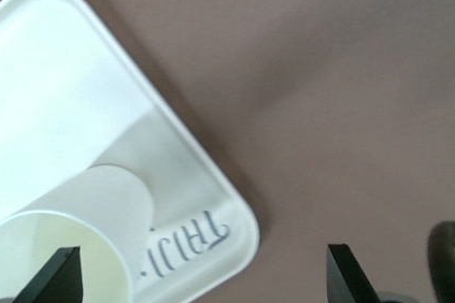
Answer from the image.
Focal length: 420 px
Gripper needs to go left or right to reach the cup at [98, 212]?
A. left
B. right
A.
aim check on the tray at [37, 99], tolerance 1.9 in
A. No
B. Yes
A.
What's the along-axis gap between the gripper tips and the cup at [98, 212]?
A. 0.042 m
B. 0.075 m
A.
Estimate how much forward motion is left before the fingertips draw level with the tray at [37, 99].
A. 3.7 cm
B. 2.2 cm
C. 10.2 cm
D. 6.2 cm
C.
